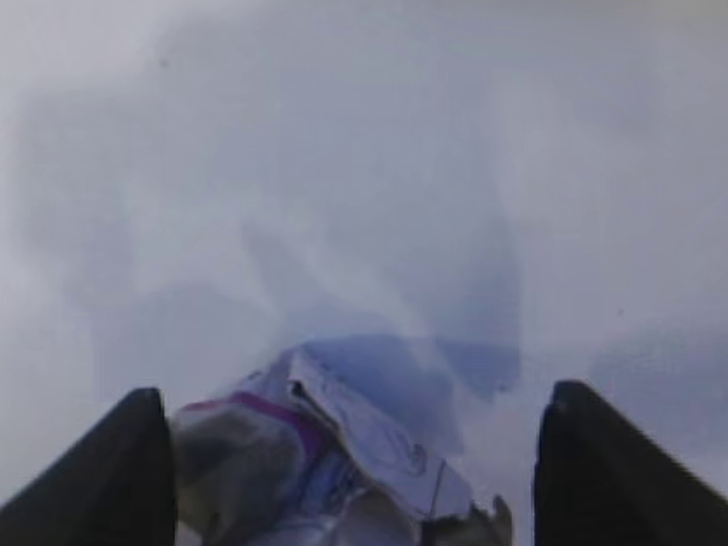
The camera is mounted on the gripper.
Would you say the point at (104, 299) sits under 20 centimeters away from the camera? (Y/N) Y
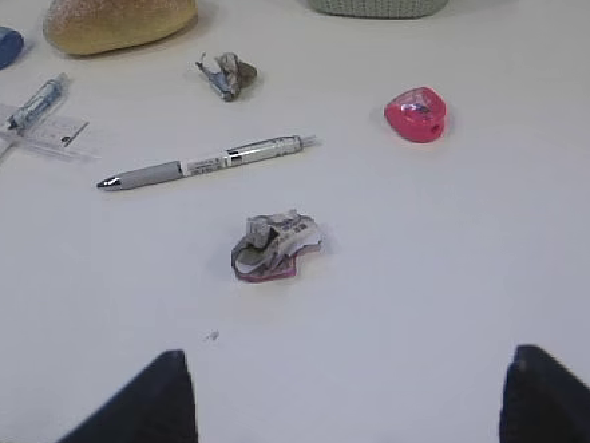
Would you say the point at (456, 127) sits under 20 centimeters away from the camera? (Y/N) N
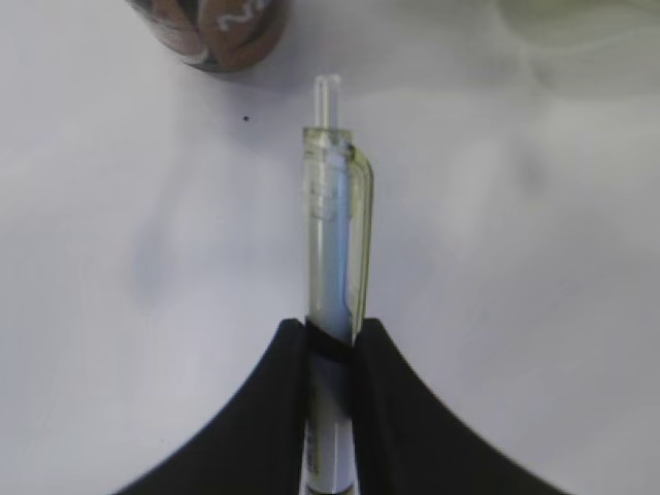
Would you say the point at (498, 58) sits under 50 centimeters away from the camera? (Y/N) Y
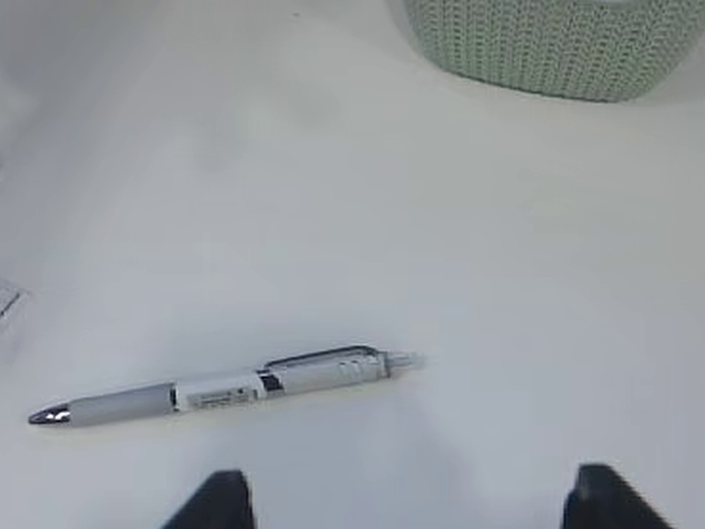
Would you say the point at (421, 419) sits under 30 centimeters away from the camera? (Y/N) N
